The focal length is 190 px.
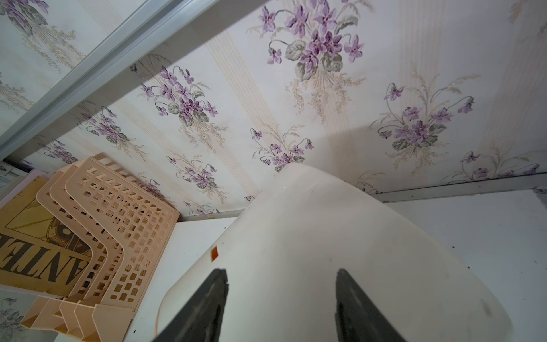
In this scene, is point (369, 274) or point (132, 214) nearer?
point (369, 274)

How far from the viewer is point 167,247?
0.56m

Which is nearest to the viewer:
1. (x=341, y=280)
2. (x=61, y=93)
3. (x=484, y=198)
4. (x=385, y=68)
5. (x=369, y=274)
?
(x=341, y=280)

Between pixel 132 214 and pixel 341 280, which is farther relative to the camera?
pixel 132 214

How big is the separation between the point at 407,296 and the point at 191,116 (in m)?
0.36

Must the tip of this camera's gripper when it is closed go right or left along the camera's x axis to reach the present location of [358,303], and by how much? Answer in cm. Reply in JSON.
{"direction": "right", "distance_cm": 3.0}

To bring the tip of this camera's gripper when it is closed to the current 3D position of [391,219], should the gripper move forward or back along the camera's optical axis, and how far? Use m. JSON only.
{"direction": "forward", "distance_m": 0.023}

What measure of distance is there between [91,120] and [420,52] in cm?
57.3

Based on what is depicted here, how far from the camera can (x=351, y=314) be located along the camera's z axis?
74mm

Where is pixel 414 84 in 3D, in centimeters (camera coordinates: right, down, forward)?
(17.9, -10.2, 24.7)

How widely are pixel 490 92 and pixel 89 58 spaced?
1.615 ft

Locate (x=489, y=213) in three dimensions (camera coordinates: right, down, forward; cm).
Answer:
(32.3, 6.2, 28.9)

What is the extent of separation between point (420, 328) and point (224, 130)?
1.111 ft

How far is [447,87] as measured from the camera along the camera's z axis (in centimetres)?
24.2

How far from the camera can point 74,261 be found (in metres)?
0.52

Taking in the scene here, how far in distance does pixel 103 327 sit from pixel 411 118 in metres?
0.71

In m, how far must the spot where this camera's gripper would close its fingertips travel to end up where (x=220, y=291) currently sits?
0.03

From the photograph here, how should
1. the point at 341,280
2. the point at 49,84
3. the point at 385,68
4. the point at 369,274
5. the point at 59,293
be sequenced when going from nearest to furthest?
the point at 341,280 → the point at 369,274 → the point at 385,68 → the point at 49,84 → the point at 59,293

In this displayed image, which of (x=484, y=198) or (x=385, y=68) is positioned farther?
(x=484, y=198)

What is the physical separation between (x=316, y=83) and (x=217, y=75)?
5.63 inches

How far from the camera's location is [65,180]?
45.7cm

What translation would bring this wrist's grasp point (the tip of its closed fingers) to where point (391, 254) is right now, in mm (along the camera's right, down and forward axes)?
(66, -5, 16)

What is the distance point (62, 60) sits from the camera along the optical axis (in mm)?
300

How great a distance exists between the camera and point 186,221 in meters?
0.62

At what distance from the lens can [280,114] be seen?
0.31 m

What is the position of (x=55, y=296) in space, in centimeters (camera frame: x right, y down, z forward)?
(-55.3, 29.7, 48.2)

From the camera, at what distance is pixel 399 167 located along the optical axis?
34.6 cm
